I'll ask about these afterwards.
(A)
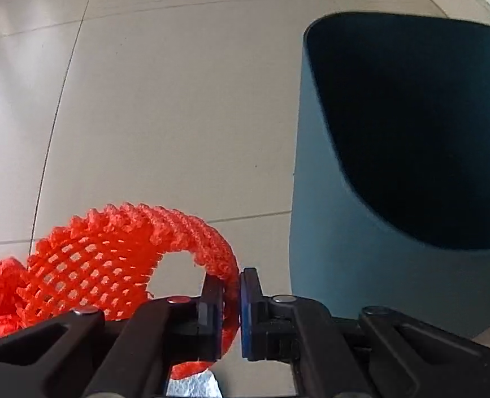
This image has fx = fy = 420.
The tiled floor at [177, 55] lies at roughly 29.0 inches from the camera.
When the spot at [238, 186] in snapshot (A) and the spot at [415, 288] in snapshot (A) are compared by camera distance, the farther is the spot at [238, 186] in snapshot (A).
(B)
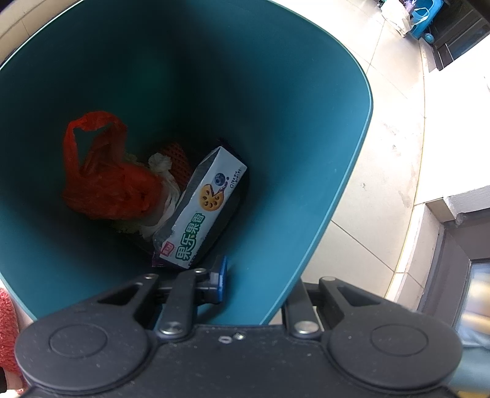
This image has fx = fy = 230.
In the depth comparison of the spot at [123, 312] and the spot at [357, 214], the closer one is the spot at [123, 312].
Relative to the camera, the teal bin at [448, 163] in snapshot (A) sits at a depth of 15.9 inches.
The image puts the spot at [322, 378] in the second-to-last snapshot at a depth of 2.6 inches.
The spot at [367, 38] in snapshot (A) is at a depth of 12.1 inches.
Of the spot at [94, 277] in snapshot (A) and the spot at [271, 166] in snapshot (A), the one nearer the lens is the spot at [94, 277] in snapshot (A).
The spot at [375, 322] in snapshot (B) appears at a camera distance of 2.2 inches.
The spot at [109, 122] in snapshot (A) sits 24.9 inches from the camera.
